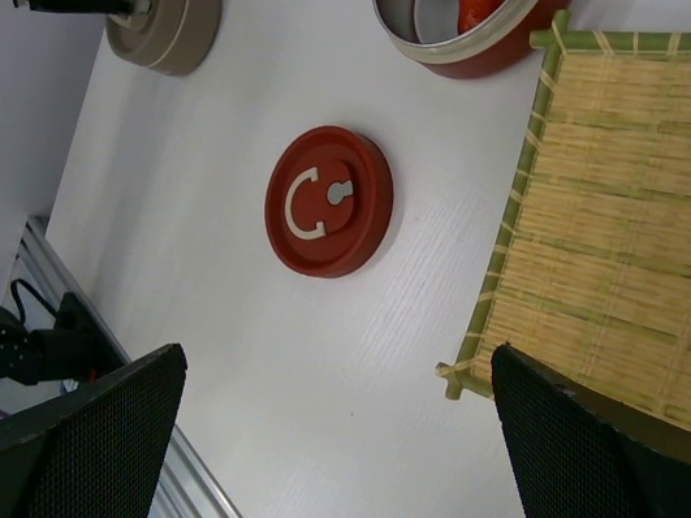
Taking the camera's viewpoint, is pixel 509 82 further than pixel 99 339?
No

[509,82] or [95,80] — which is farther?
[95,80]

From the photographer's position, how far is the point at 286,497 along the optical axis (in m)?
0.411

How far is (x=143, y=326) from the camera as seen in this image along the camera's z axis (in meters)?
0.571

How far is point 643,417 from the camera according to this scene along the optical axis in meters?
0.093

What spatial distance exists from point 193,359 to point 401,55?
0.341m

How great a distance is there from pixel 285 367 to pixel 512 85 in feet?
0.892

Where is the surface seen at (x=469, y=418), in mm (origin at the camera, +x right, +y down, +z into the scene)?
(78, 101, 317)

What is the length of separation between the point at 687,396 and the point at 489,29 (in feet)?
0.708

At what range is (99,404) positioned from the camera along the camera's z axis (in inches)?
3.84

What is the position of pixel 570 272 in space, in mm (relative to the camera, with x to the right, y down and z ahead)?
(125, 8, 282)

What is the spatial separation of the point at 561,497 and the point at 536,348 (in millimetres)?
194

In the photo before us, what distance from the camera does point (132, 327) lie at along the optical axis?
0.587 meters

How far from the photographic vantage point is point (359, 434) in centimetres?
37.0

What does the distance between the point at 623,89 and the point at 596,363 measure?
14.6 cm

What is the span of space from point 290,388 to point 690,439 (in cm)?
36.0

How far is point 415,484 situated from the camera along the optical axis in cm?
33.7

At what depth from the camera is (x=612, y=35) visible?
0.268 m

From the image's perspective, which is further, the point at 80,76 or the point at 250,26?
the point at 80,76

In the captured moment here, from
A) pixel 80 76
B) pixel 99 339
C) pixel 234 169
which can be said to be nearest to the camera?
pixel 234 169

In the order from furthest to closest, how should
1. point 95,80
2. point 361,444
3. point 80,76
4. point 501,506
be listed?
point 80,76 > point 95,80 > point 361,444 > point 501,506

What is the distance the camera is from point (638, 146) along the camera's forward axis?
0.874ft

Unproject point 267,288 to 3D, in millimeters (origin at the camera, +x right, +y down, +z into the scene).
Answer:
(-68, 26, 446)
